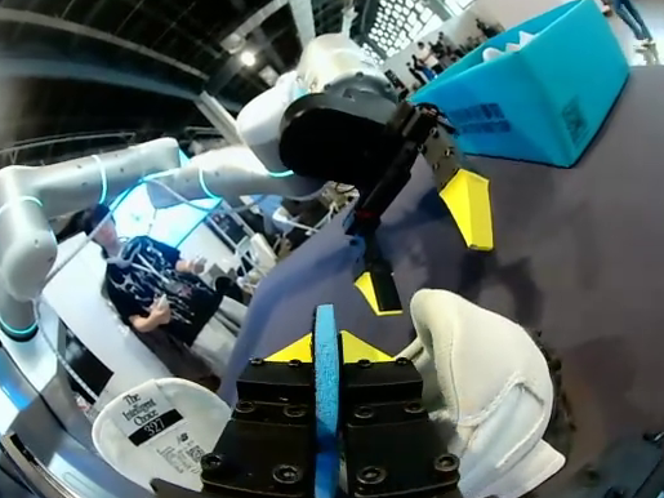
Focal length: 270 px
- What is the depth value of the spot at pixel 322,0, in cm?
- 423.8 cm
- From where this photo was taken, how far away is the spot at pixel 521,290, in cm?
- 17.8 cm
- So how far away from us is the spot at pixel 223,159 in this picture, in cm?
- 43.4 cm
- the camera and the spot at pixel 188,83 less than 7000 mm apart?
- yes
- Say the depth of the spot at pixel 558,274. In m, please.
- 0.155 m
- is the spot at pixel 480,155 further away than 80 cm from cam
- no
